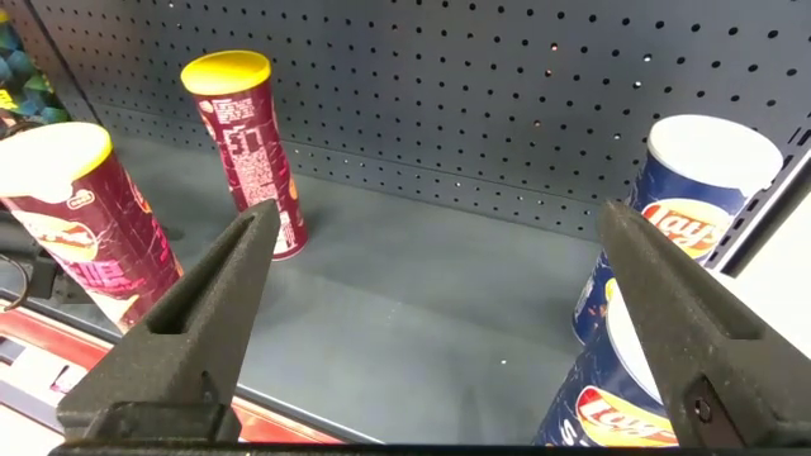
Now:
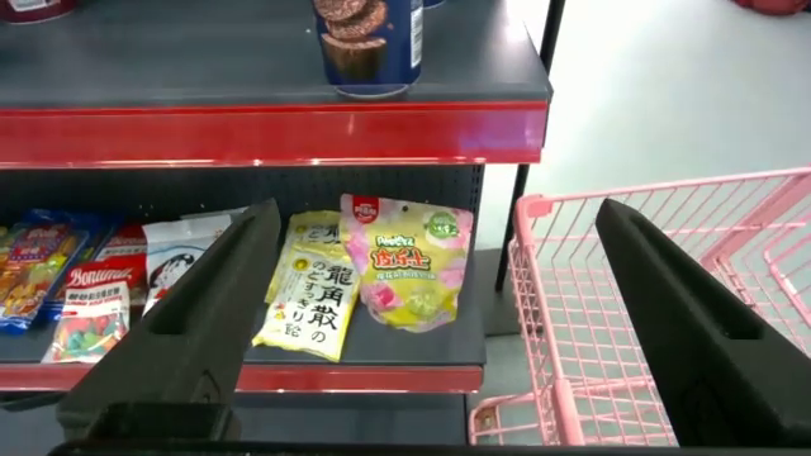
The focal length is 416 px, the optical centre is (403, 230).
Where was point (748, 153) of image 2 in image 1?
out of view
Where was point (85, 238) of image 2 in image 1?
hidden
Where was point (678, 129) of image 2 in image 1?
out of view
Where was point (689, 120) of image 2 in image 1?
out of view
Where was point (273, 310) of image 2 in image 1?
out of view
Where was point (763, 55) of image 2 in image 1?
out of view
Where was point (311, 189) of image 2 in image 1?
hidden
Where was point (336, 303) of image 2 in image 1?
out of view
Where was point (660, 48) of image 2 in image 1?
out of view
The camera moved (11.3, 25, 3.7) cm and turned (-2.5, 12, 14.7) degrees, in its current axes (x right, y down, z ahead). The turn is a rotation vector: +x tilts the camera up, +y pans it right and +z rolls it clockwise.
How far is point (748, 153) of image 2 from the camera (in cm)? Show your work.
Match in image 1: out of view, so can't triangulate
Depth ≈ 176.9 cm
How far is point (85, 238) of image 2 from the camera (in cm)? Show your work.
Match in image 1: hidden, so can't triangulate
Depth ≈ 72.0 cm
